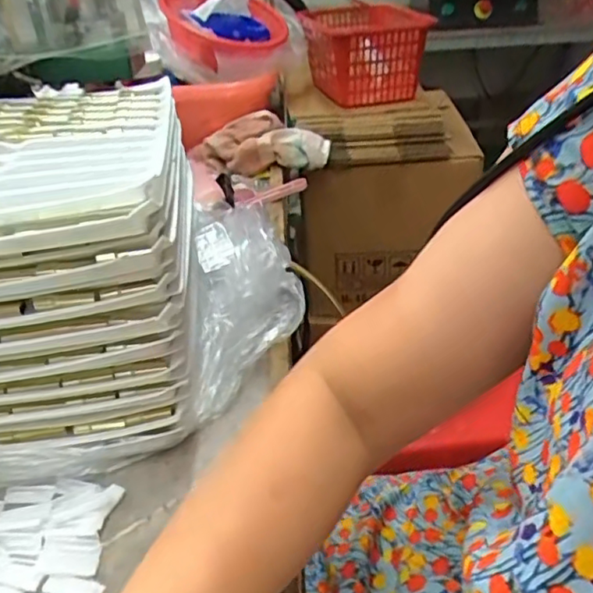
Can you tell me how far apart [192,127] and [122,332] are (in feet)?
1.983

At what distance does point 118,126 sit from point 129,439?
0.884ft

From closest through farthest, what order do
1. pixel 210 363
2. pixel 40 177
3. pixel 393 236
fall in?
1. pixel 40 177
2. pixel 210 363
3. pixel 393 236

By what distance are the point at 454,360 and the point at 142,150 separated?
0.301 meters

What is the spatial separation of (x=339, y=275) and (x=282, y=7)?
945 mm

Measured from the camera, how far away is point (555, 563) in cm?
22.4

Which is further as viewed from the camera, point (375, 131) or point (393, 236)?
point (393, 236)

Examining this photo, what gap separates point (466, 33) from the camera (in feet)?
6.256

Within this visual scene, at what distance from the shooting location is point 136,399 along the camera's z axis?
46.5 centimetres

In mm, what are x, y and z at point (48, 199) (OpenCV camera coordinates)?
(-168, -66, 397)

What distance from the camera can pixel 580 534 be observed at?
218mm

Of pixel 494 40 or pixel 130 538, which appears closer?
pixel 130 538

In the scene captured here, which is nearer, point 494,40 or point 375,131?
point 375,131

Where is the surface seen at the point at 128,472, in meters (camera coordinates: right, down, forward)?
(-0.138, 0.144, 0.477)

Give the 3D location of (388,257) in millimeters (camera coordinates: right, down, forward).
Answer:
(170, -73, 1094)

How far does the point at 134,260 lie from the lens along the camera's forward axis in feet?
1.298

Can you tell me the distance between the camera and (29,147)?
477 mm

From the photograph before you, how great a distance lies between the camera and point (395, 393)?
0.314 m

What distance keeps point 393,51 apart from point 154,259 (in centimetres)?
74.0

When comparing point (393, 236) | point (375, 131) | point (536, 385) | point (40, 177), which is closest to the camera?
point (536, 385)

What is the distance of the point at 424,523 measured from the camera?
435mm

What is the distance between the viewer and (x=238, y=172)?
0.949 m

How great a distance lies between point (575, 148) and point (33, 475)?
1.436ft
